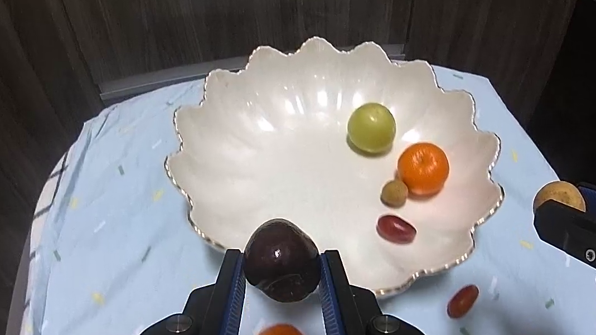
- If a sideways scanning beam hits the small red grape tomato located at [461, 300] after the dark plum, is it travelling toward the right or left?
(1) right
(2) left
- (1)
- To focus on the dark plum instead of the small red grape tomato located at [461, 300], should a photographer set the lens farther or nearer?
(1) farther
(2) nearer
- (2)
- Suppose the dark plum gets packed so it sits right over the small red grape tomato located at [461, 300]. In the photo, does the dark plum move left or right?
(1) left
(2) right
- (2)
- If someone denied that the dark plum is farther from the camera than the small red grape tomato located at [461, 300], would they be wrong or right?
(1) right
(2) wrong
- (1)
